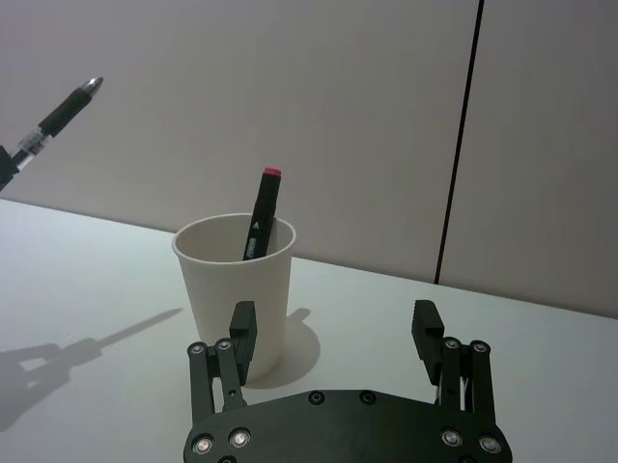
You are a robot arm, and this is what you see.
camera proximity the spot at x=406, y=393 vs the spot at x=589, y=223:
spot at x=406, y=393
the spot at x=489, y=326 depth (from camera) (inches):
14.3
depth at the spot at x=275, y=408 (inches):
4.7
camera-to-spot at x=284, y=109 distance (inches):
16.7
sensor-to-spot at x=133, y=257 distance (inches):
19.1
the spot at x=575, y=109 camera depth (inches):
12.9
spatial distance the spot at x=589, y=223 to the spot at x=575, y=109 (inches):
4.3
